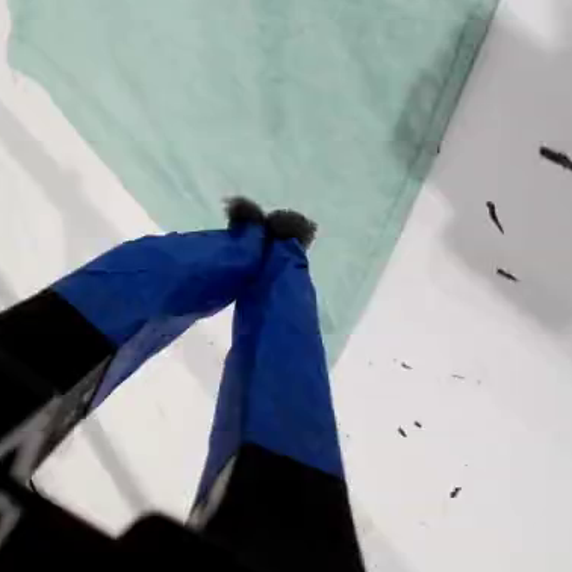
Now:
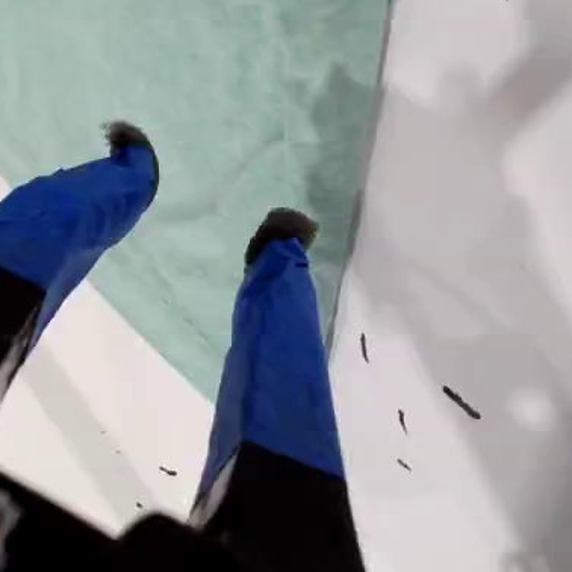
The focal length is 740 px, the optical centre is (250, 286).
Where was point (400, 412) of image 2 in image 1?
[490, 205]
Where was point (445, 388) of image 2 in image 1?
[544, 150]
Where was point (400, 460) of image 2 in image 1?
[501, 271]
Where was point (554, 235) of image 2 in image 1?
out of view
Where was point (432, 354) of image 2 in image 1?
[514, 108]
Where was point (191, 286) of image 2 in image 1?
[238, 130]
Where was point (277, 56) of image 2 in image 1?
out of view
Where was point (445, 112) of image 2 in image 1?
out of view
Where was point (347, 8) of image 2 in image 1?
out of view
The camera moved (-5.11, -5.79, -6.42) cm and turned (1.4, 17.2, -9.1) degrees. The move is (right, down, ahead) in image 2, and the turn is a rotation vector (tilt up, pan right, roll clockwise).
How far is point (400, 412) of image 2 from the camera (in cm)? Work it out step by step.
In image 1: (490, 205)
Lens distortion: small
Corrected for the turn = (490, 205) rotated by (-1.4, -17.2, 9.1) degrees = (268, 247)
Parallax in y = 247 - 412 = -165 px
Pixels from centre = 247 - 286 = -39 px
Depth = (focal length * move down - pixels from centre * move ahead) / parallax = (740 * (-5.79) - (-39) * (-6.42)) / (-165) = (-4284.6 - 250.38) / (-165) = -4534.98 / (-165) = 27.5 cm
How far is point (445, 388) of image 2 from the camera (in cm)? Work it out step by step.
In image 1: (544, 150)
Lens distortion: small
Corrected for the turn = (544, 150) rotated by (-1.4, -17.2, 9.1) degrees = (323, 205)
Parallax in y = 205 - 388 = -183 px
Pixels from centre = 205 - 286 = -81 px
Depth = (focal length * move down - pixels from centre * move ahead) / parallax = (740 * (-5.79) - (-81) * (-6.42)) / (-183) = (-4284.6 - 520.02) / (-183) = -4804.62 / (-183) = 26.3 cm
